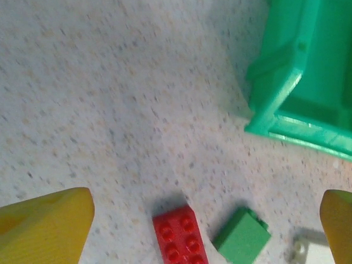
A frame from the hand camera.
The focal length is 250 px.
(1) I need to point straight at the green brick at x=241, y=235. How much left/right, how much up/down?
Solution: You'd go 2.9 centimeters to the right and 10.8 centimeters down.
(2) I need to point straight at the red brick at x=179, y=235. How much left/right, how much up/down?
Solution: You'd go 1.9 centimeters to the left and 9.1 centimeters down.
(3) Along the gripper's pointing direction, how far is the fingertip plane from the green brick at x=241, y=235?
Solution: Estimated 6.5 centimeters.
